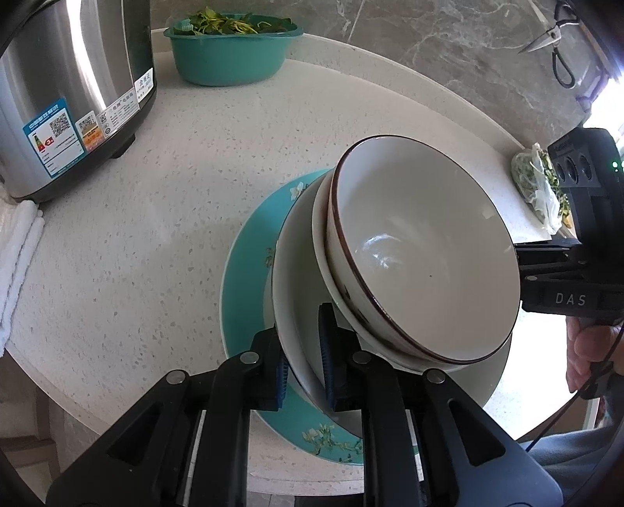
Operator: Point x=383, y=374 or point x=384, y=232, farther from camera?
Robot: point x=384, y=232
Operator: Tell me if point x=499, y=311 is beyond 8 centimetres from the camera. Answer yes or no.
Robot: yes
Operator: Could you tell me how far apart point x=144, y=383 and point x=103, y=340 really are (cm)?
Robot: 5 centimetres
Operator: Give me the range from the camera to point x=144, y=383. Answer in cm.
Robot: 15 centimetres
